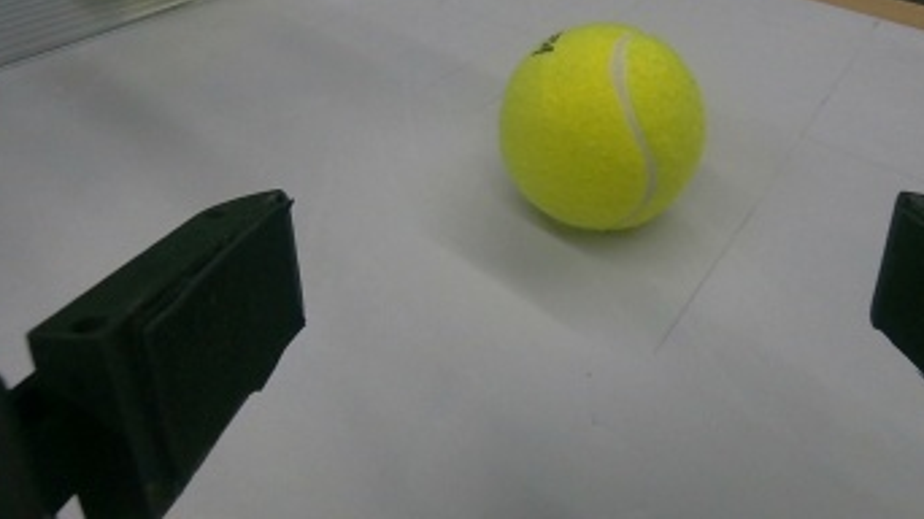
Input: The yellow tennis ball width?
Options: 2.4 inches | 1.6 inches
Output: 2.4 inches
